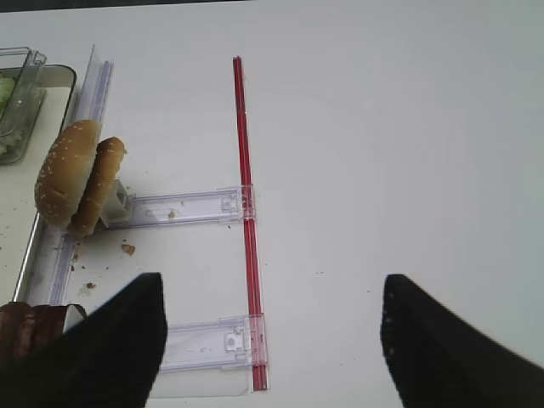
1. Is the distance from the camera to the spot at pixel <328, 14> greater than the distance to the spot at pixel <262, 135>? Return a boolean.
true
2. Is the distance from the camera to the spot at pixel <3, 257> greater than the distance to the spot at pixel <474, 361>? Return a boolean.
true
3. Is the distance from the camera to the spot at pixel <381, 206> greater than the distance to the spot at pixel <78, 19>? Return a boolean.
false
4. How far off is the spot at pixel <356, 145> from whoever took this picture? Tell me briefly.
Depth: 15.6 inches.
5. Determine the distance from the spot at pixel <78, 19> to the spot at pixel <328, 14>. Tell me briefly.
About 12.1 inches, straight-line.
